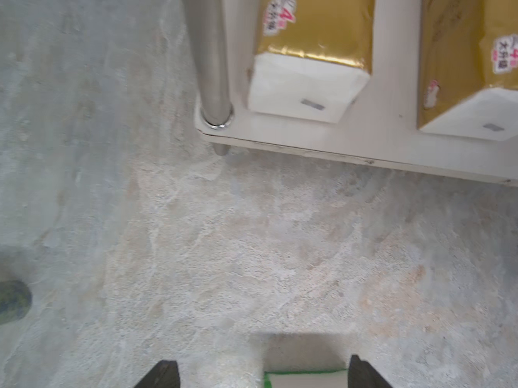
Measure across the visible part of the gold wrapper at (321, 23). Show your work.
Physical span ≈ 7.3 cm
Endpoints: (261, 21), (372, 26)
Span in pixels = √((372 − 261)² + (26 − 21)²) = 111 px
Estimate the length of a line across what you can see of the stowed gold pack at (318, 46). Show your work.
Physical span ≈ 7.4 cm
Endpoints: (258, 39), (372, 53)
Span in pixels = √((372 − 258)² + (53 − 39)²) = 115 px
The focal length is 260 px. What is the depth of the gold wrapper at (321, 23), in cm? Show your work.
Depth = focal length × physical span / span in pixels = 260 × 7.3 / 111 = 17.1 cm
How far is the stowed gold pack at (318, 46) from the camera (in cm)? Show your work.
Depth = focal length × physical span / span in pixels = 260 × 7.4 / 115 = 16.7 cm
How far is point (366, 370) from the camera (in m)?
0.08
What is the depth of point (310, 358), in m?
0.28
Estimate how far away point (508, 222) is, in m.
0.31
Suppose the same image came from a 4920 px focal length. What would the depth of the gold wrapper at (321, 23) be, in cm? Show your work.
Depth = focal length × physical span / span in pixels = 4920 × 7.3 / 111 = 323.6 cm
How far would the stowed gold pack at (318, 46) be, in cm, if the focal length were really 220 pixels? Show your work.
Depth = focal length × physical span / span in pixels = 220 × 7.4 / 115 = 14.2 cm
